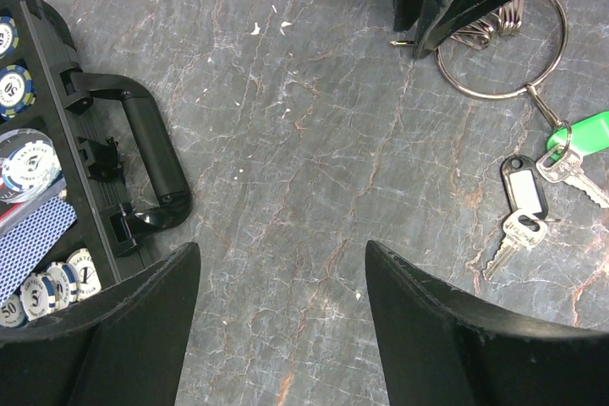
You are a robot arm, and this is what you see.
Which way should the white label near (520, 178) slide to get closer to the centre of the photo, right or left?
[a] left
[b] right

a

Which way, left or right, is the correct direction to pan the camera to centre the white label near (520, 178)?
[a] right
[b] left

a

